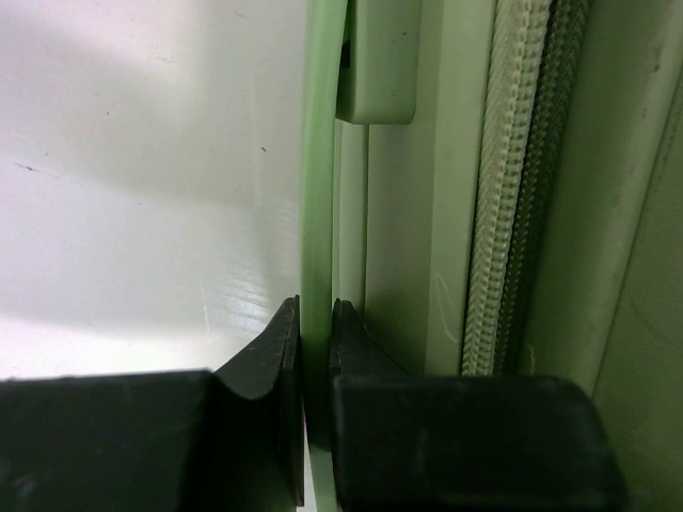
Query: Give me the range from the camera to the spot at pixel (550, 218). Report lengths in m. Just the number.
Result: 0.074
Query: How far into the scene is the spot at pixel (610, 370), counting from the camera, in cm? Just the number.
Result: 6.9
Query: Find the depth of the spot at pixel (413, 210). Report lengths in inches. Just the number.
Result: 3.8
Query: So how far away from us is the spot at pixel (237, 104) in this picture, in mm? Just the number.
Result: 159
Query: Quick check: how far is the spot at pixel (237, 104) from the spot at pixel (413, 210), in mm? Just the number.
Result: 97
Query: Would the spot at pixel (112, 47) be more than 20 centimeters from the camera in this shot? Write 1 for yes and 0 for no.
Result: 0
